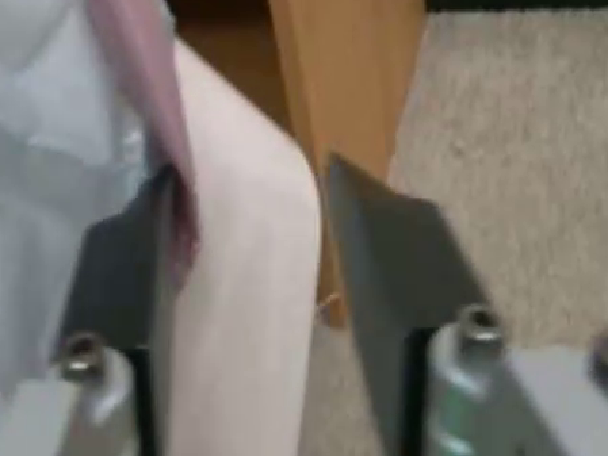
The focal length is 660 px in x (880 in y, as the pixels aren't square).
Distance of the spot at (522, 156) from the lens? 56.5 cm
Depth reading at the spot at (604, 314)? 47.2 cm
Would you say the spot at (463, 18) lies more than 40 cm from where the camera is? yes
